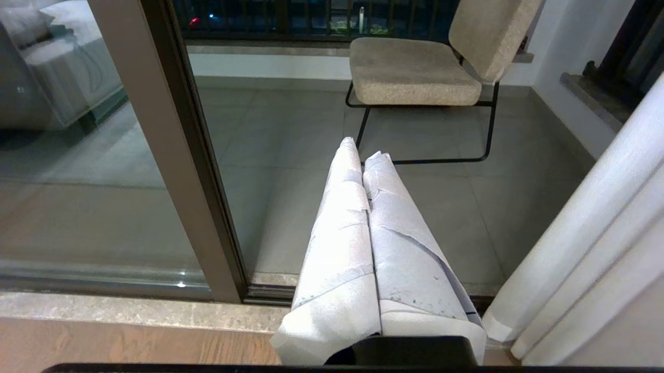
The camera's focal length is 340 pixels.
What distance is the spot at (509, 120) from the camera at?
The camera is 1.85 m from the spot at (509, 120).
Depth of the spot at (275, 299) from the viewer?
Approximately 1.08 m.
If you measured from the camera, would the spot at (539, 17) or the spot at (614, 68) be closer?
The spot at (614, 68) is closer to the camera.
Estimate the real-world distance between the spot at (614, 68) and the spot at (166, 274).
It's about 2.06 m.
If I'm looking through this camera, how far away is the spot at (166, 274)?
I'd estimate 1.10 m.
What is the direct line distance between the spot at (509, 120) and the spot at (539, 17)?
About 0.61 m, straight-line.
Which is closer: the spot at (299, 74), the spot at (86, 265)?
The nearer one is the spot at (86, 265).
